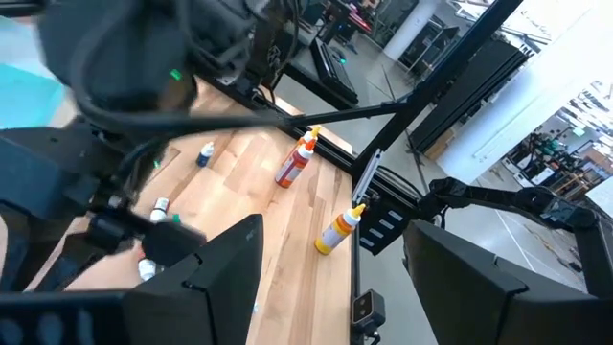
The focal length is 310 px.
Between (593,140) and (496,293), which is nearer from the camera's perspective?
(496,293)

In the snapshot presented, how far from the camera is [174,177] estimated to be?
0.47 metres

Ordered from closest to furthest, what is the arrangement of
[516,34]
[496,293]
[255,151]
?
[496,293] < [255,151] < [516,34]

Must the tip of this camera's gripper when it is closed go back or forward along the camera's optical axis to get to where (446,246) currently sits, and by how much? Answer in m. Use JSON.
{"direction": "back", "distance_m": 0.028}

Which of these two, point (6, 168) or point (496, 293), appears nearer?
point (496, 293)

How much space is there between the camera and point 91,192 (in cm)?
16.2

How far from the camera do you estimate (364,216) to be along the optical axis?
2.889 ft

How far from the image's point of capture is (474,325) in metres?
0.07

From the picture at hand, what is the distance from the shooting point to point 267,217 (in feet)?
1.75

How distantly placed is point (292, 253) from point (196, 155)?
0.23 metres

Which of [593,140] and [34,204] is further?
[593,140]

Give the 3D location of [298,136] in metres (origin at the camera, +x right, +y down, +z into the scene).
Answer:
(-0.027, -0.101, 0.783)

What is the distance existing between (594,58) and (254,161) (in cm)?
406.1

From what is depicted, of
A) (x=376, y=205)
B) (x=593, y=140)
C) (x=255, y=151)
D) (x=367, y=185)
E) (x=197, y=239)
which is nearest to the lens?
(x=197, y=239)

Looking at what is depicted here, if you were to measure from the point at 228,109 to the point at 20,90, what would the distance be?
35.6cm

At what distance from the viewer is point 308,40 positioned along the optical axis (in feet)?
3.94

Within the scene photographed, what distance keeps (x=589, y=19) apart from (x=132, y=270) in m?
4.36

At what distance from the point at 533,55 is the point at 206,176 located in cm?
409.6

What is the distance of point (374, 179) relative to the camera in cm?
84.8

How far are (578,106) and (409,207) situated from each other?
15.259 feet

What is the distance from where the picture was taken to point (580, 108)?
13.180 ft

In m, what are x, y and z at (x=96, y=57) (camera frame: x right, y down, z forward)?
(-0.100, -0.056, 0.144)

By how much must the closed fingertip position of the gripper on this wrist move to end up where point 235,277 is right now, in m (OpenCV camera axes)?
(-0.027, 0.004, -0.037)

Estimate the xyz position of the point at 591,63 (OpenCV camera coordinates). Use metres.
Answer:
(2.873, -1.149, 3.128)

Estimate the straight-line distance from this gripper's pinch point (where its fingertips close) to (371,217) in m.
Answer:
0.79

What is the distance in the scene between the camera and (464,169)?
12.609 feet

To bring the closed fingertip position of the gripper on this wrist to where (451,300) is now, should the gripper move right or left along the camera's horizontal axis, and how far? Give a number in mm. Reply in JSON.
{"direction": "right", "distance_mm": 26}
